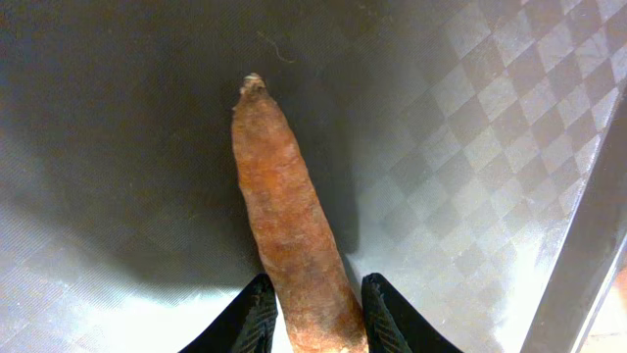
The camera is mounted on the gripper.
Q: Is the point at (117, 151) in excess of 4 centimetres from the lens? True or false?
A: True
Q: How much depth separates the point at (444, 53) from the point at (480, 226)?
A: 2.7 centimetres
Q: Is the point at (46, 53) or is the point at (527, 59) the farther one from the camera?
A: The point at (527, 59)
